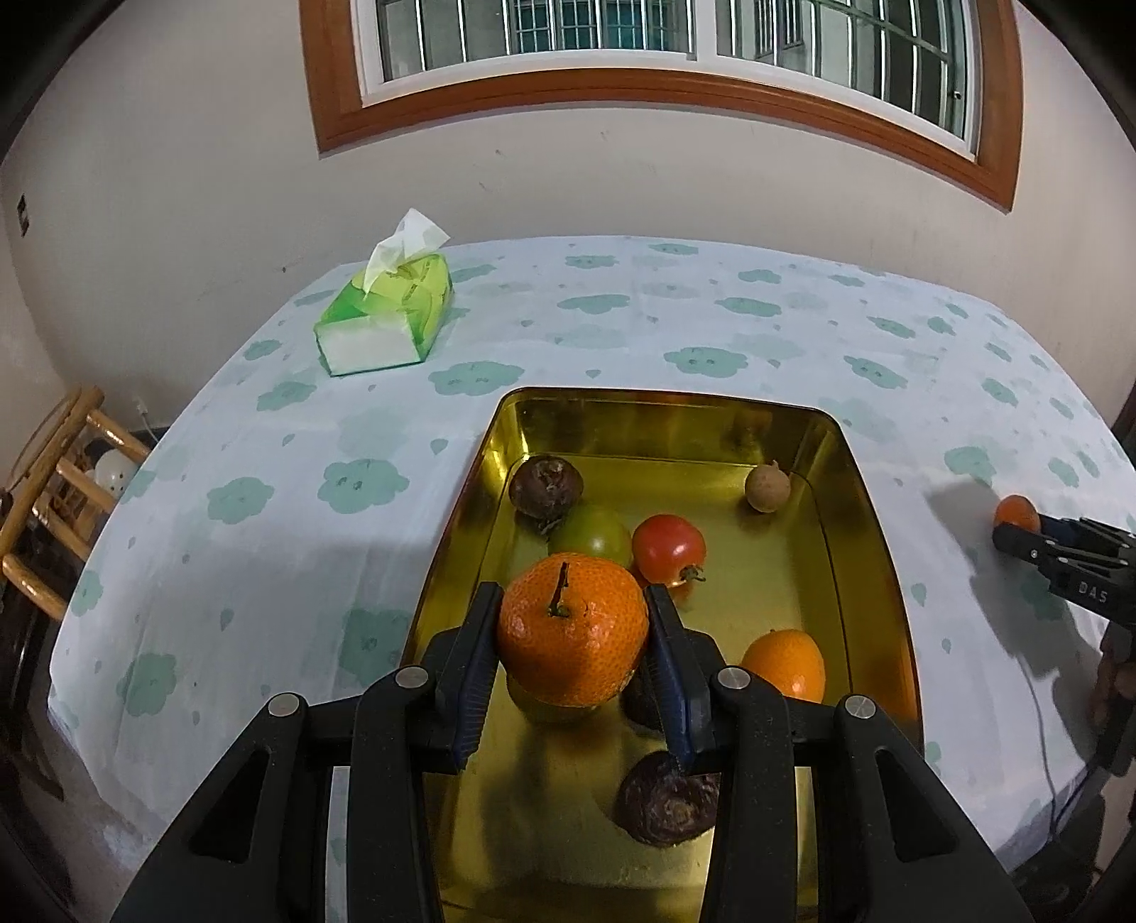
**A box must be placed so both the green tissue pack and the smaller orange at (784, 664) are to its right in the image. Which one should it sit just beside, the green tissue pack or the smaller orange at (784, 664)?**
the green tissue pack

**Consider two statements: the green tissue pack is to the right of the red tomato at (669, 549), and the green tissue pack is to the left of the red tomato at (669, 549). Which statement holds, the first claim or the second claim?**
the second claim

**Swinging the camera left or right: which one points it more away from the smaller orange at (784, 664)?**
left

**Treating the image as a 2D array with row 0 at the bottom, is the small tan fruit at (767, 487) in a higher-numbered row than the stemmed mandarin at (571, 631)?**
yes

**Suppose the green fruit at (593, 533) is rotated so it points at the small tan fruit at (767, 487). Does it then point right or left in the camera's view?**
right

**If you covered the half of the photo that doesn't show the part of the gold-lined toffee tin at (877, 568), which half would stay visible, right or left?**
right

